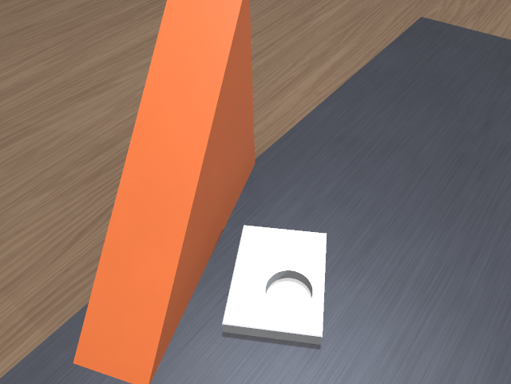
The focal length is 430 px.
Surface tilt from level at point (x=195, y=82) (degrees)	38
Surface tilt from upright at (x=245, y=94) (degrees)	0
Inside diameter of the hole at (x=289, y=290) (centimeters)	2.6
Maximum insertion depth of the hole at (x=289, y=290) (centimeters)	0.8
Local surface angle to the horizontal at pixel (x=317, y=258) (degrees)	0
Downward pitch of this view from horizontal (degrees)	46
